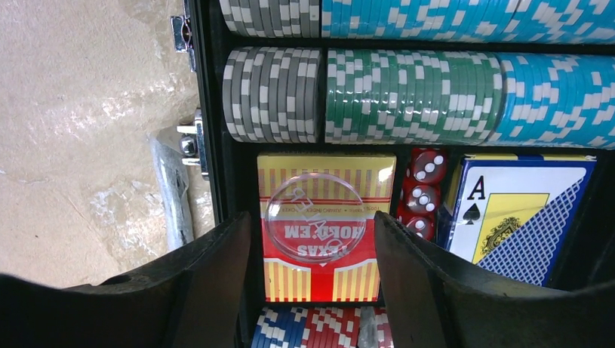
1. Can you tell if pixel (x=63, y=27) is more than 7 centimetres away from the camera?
yes
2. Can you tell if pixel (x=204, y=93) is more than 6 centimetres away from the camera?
yes
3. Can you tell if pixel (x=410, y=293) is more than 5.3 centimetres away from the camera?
yes
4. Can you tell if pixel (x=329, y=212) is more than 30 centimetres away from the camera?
no
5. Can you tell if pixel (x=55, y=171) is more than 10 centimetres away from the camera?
yes
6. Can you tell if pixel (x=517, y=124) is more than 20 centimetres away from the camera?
no
